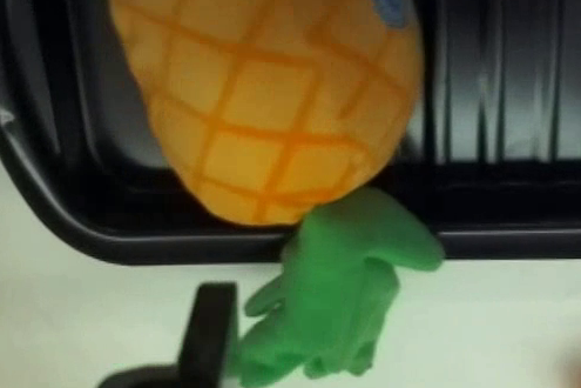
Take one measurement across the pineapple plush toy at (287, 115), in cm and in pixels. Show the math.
True span ≈ 7.4 cm
Endpoints: (166, 157), (422, 69)
Span in the image = √((422 − 166)² + (157 − 69)²) = 271 px
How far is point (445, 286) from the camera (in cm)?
31.7
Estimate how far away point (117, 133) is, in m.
0.301
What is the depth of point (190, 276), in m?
0.325
